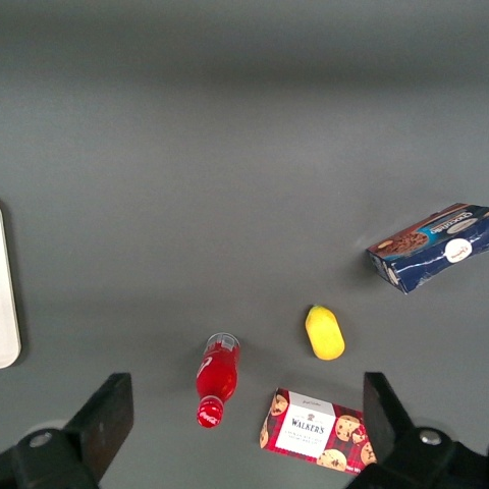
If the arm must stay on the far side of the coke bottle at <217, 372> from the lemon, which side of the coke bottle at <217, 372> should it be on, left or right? left
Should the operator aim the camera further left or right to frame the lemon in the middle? right
